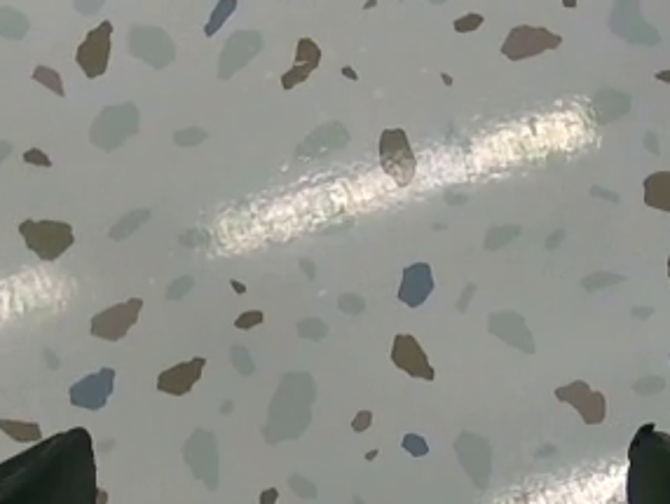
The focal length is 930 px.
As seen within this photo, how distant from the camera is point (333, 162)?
1.090ft

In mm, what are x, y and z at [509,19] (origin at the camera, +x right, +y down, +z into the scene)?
(62, -81, 333)

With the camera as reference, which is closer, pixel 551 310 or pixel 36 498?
pixel 36 498

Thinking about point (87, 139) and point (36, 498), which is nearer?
point (36, 498)

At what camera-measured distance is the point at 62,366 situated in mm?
331

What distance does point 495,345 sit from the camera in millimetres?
324

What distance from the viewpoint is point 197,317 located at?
33.0 cm

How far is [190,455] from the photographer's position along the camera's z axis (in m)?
0.326

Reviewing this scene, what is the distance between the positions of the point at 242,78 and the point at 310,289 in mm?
79

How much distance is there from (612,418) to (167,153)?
184 millimetres

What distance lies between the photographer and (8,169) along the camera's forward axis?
0.338m

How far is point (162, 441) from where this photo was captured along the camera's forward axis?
0.327 m

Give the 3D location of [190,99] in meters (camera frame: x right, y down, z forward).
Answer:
(-0.051, -0.053, 0.337)

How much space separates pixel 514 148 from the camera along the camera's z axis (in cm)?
33.0

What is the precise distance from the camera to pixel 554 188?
328 mm

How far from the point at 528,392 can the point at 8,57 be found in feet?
0.724

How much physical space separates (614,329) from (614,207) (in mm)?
43

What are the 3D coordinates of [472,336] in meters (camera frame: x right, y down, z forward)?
(0.049, 0.030, 0.325)

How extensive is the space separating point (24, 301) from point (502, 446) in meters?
0.178
